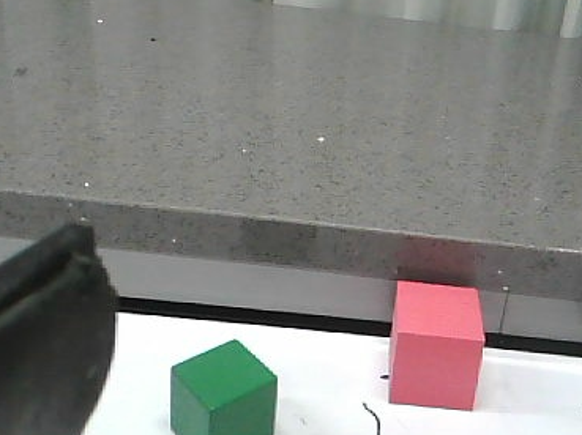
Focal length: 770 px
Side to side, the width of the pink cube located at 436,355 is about 6.0 centimeters.
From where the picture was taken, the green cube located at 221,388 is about 46.5 centimeters away.
